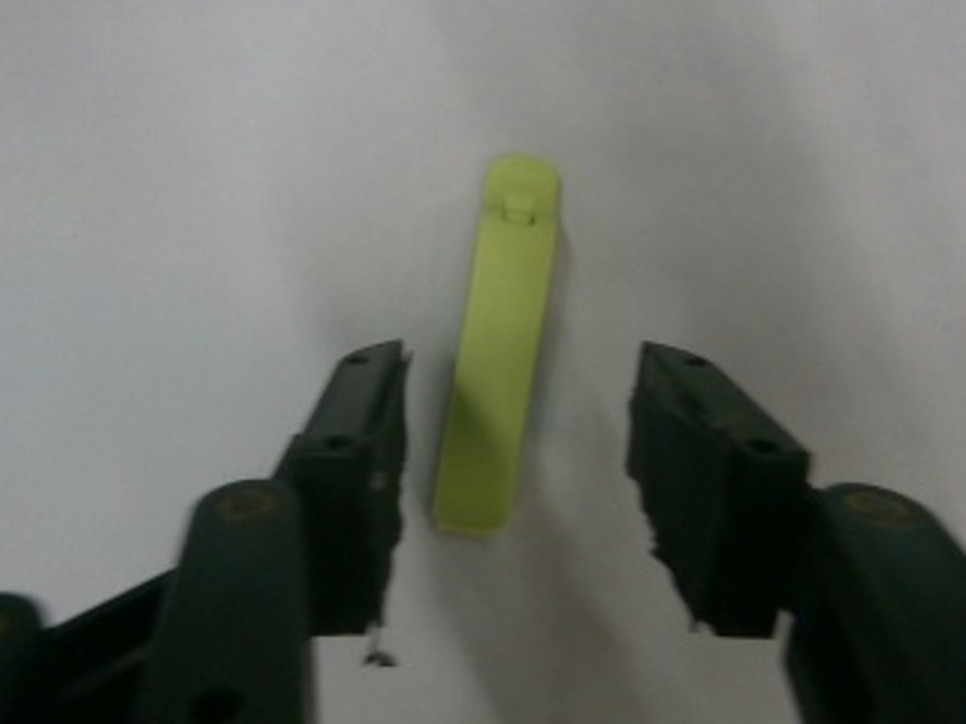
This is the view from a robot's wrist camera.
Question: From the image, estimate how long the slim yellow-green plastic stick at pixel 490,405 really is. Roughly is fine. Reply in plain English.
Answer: Measured along its longest side, the slim yellow-green plastic stick at pixel 490,405 is about 7 centimeters.

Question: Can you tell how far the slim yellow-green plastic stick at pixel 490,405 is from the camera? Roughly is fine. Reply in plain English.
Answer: From the lens, the slim yellow-green plastic stick at pixel 490,405 is about 11 centimeters away.

